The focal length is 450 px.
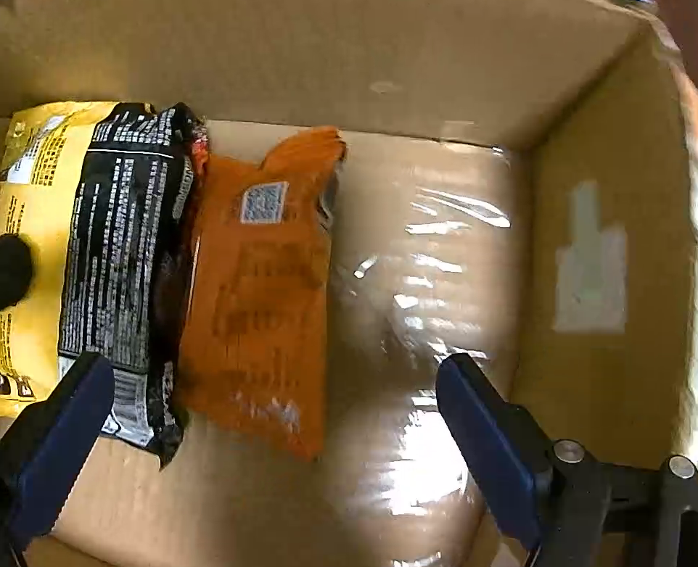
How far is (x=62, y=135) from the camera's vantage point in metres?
0.150

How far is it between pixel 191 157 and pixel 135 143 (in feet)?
0.076

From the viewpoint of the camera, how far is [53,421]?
70 millimetres

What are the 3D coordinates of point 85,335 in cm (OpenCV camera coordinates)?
(-9.7, 2.2, 14.5)

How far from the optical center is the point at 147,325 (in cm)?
14.7

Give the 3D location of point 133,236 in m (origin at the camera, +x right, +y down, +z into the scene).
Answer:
(-0.077, -0.016, 0.146)

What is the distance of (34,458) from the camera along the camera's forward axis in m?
0.061

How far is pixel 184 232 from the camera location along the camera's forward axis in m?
0.162

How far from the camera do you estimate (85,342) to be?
14.5 centimetres

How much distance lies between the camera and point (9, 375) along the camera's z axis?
0.499 feet

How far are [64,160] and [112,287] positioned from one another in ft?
0.193

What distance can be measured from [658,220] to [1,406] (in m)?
0.267

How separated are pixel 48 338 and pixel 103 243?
0.156ft

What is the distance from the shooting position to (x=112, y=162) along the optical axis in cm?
14.7

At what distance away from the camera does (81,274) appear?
0.145 m

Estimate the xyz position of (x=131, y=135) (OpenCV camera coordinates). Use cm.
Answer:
(-8.2, -5.6, 14.8)
